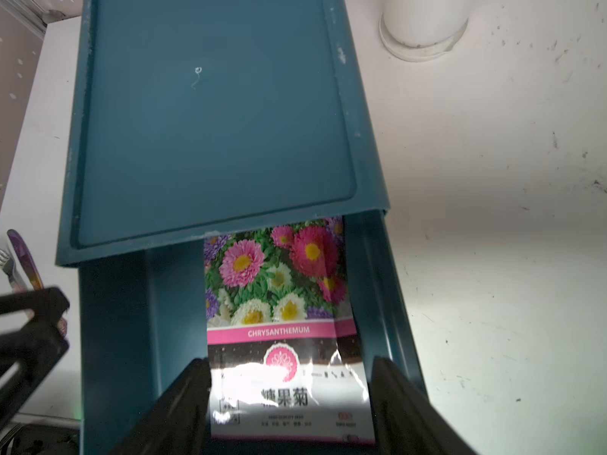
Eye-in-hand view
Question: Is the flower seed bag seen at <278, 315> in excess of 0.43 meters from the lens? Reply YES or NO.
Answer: NO

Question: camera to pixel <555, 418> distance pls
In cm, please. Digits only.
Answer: 28.1

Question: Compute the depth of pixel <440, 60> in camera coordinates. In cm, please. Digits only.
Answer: 37.9

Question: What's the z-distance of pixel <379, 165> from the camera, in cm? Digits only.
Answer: 12.7

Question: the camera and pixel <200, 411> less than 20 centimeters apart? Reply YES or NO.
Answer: YES

